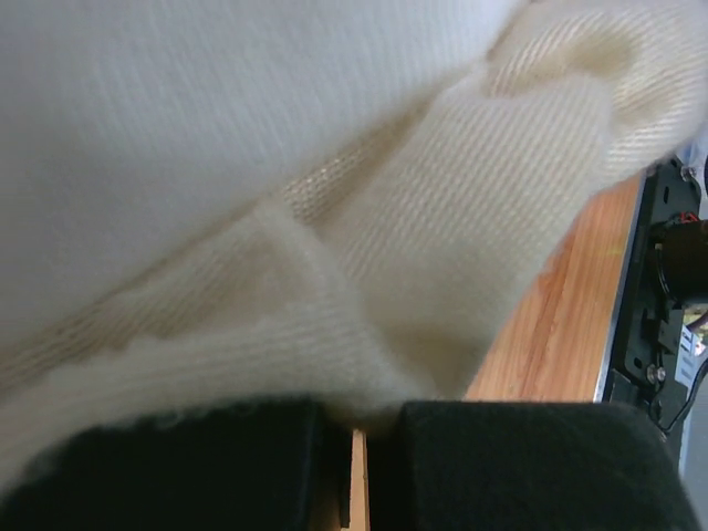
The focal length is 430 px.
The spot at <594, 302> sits 298mm from the camera.
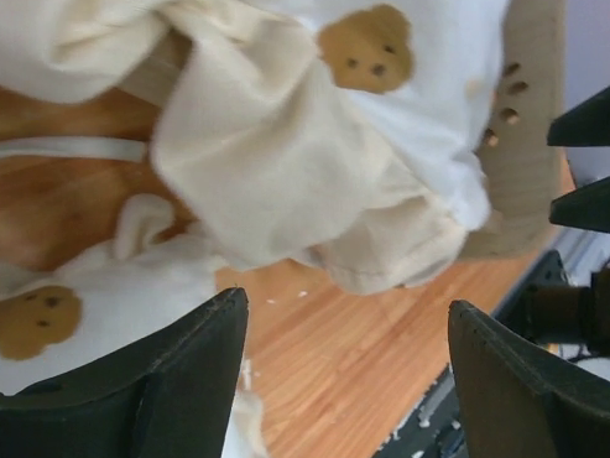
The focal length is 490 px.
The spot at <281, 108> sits 169mm from the camera.
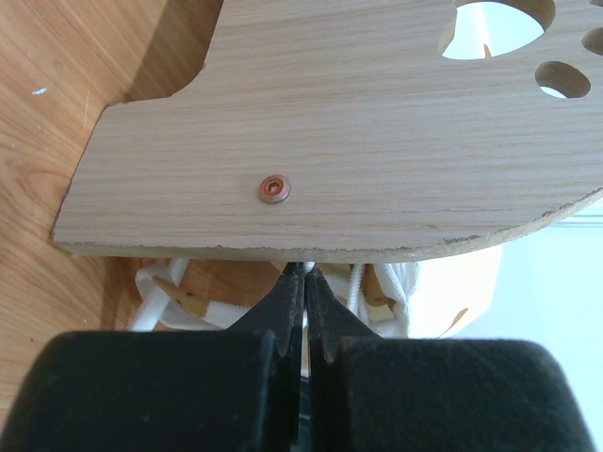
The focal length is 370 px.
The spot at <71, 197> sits 158mm from the camera.
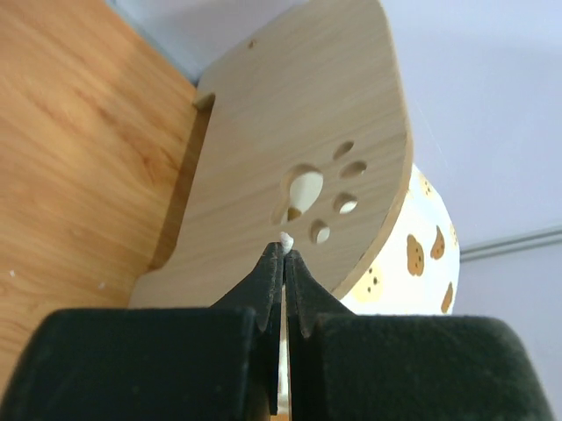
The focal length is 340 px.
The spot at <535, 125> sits 533mm from the camera.
